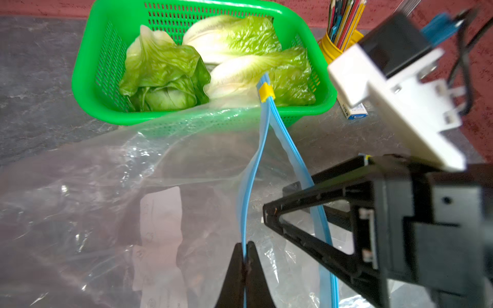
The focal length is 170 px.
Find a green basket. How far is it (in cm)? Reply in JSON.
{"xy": [117, 17], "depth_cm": 29.1}
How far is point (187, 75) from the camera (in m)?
0.239
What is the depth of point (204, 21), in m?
0.309
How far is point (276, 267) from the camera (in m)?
0.252
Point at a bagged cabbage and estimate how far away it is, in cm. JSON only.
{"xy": [167, 76], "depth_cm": 22.2}
